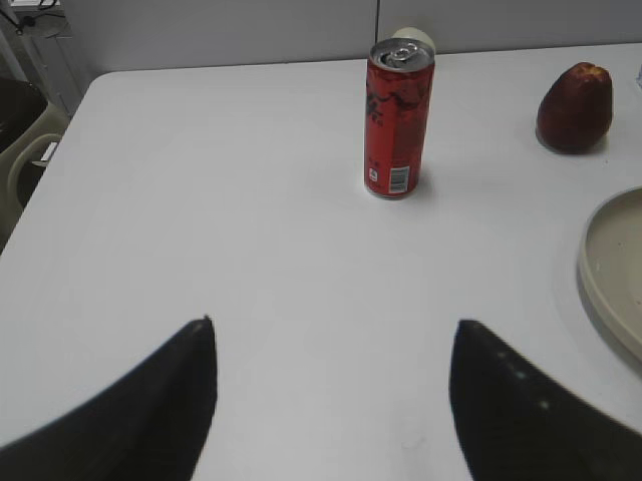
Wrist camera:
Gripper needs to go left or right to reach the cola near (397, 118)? right
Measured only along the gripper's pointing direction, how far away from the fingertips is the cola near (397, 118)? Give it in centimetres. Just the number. 32.9
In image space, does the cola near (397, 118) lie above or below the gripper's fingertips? above
